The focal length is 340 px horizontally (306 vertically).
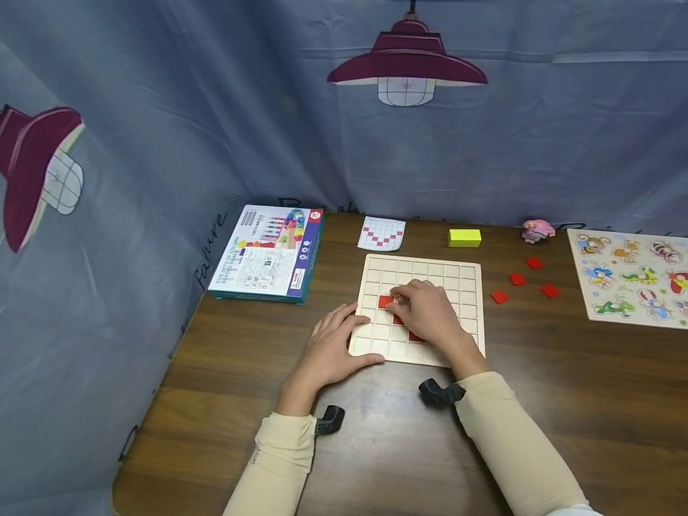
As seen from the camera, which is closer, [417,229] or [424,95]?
[424,95]

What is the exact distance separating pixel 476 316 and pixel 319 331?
27.5cm

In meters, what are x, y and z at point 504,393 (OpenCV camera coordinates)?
(0.206, 0.194, 0.414)

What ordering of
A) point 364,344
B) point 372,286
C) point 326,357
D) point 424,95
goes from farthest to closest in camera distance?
1. point 372,286
2. point 364,344
3. point 326,357
4. point 424,95

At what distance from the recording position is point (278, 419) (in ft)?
1.521

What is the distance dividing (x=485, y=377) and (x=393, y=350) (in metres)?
0.164

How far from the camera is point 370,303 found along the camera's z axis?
0.606 m

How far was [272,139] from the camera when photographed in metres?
0.586

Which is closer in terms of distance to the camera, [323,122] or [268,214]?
[323,122]

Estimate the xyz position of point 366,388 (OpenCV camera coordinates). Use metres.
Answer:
(0.036, 0.227, 0.529)

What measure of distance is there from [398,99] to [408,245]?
1.020 feet

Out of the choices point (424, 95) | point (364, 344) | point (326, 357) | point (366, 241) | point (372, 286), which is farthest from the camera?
point (366, 241)

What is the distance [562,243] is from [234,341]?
659mm

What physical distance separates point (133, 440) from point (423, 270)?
543 mm

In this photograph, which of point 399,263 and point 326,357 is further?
point 399,263

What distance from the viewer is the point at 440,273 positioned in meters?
0.632

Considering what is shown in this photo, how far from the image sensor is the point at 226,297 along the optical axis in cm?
63.3

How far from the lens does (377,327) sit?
1.919 feet

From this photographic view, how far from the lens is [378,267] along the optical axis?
25.63 inches

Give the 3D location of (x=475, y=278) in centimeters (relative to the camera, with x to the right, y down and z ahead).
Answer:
(25.0, 4.4, 62.0)

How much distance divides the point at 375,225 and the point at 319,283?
188 millimetres

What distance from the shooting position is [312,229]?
0.685 metres

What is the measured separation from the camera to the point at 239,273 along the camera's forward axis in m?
0.636
